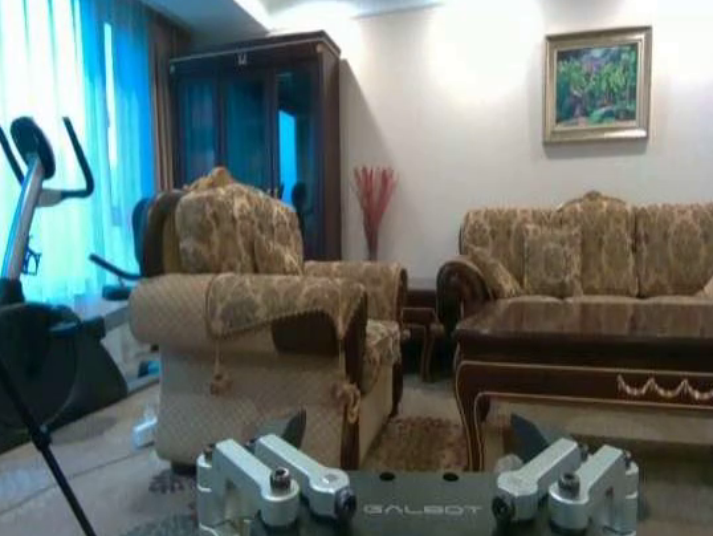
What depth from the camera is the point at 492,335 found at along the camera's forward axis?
5.468 feet

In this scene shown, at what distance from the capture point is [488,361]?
1.690m

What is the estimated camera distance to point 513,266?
320.9 cm

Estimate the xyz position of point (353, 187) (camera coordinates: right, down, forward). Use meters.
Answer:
(-0.018, -0.561, 3.986)

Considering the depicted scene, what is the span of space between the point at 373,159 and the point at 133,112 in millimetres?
2176

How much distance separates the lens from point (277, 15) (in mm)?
4175

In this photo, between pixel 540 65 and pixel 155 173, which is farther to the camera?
pixel 155 173

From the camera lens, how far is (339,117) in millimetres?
4002

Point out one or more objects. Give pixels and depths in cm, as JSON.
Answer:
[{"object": "table", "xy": [647, 342], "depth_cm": 148.8}]

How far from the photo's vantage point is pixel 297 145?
12.468 ft

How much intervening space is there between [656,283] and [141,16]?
181.13 inches

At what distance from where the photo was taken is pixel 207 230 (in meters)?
1.904

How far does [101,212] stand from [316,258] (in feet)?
5.970

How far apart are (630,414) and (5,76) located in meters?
4.351

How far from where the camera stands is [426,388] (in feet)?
9.491

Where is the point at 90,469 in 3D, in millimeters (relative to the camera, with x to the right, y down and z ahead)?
(-1216, 693, 2028)

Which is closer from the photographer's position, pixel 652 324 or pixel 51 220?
pixel 652 324

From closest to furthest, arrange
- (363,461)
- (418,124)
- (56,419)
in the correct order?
(363,461), (56,419), (418,124)
